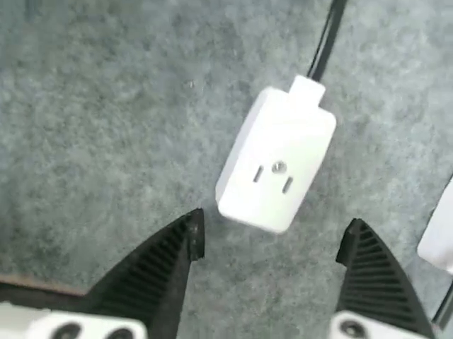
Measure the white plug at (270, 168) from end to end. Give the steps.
Real size ≈ 6.0 cm
Edge pixels: (246, 223), (310, 80)
Size in the image = √((310 - 246)² + (223 - 80)²) = 157 px
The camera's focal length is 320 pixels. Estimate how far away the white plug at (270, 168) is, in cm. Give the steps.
Distance = focal length · real size / size in the image = 320 · 6.0 / 157 = 12.2 cm
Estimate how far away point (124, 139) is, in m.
0.125
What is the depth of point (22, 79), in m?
0.113
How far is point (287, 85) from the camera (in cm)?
13.1
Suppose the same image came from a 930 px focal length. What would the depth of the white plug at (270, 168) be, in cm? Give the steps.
Distance = focal length · real size / size in the image = 930 · 6.0 / 157 = 35.5 cm
